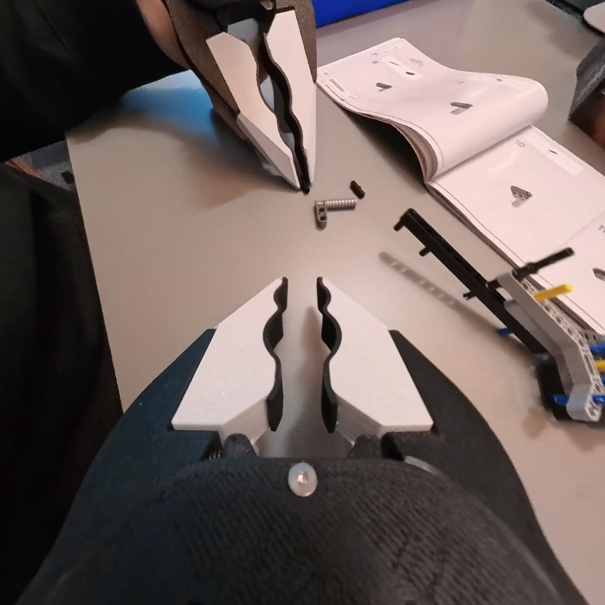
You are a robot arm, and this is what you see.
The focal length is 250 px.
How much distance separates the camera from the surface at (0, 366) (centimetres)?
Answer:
Its depth is about 12.7 cm.
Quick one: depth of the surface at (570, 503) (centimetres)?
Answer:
The surface at (570, 503) sits about 13.3 cm away.
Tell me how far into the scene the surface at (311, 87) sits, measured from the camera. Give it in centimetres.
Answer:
Close to 18.1 cm.
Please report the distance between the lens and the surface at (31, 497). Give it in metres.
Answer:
It's 0.136 m away.
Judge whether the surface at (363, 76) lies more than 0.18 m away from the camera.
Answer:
yes
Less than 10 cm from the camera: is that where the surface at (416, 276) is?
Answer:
no
